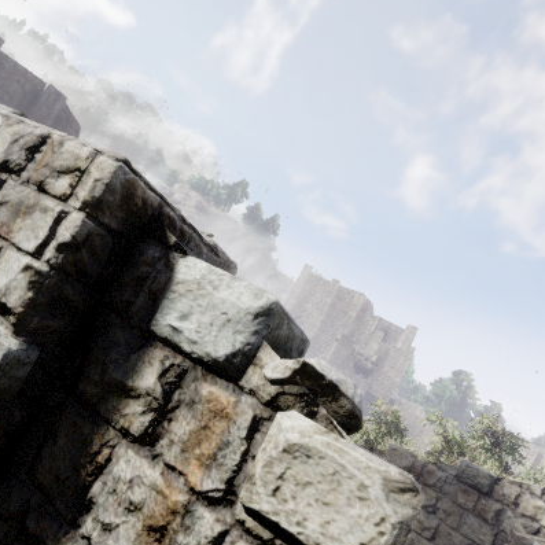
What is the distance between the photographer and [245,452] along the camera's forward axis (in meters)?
1.91

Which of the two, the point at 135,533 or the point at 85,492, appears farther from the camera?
the point at 85,492

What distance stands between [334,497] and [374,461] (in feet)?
0.68

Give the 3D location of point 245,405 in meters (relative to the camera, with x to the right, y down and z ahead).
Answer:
(-0.13, 0.61, 1.98)

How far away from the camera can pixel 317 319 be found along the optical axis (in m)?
68.7

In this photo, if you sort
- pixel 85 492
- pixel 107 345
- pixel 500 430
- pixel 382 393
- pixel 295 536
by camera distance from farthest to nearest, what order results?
1. pixel 382 393
2. pixel 500 430
3. pixel 107 345
4. pixel 85 492
5. pixel 295 536

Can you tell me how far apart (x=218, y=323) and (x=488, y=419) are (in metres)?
16.1

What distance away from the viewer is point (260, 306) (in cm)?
208

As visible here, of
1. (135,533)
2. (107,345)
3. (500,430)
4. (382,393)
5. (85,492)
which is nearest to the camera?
(135,533)

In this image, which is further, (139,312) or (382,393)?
(382,393)

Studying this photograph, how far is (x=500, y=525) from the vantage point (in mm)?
9158

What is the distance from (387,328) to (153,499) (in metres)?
78.8

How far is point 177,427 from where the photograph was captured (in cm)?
204

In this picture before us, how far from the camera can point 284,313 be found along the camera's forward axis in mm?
2167

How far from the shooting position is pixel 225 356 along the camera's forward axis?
6.74 feet

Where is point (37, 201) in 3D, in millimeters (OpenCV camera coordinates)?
(-1272, -382, 2306)

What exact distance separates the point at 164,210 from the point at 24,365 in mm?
1145

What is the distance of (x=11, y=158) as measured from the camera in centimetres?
251

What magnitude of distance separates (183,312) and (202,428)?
0.57 metres

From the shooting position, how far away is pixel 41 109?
2606 cm

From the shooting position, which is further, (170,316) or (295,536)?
(170,316)

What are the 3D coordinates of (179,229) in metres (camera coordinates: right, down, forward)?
(-0.61, -0.27, 2.82)

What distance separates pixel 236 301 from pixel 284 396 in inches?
19.7
